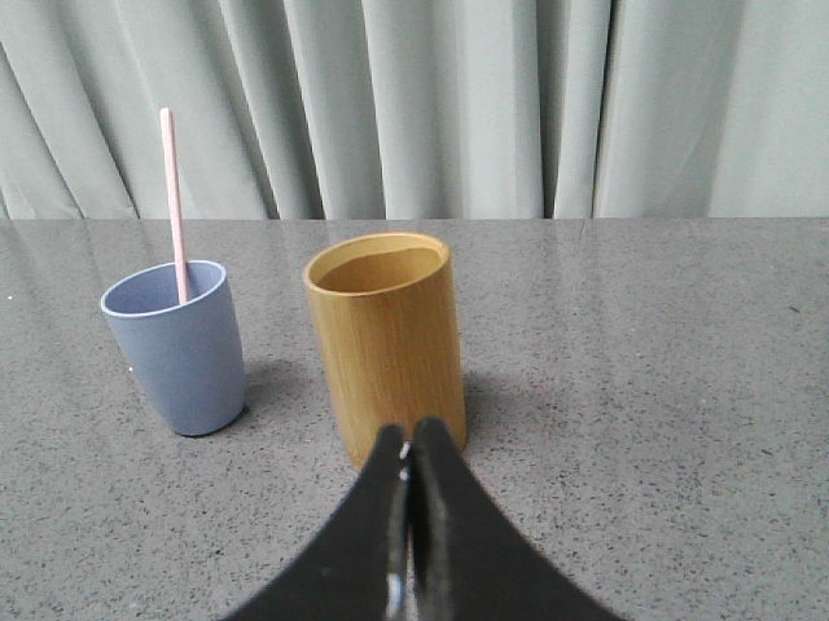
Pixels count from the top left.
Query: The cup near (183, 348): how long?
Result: 119 mm.
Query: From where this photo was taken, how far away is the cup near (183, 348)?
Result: 397 mm.
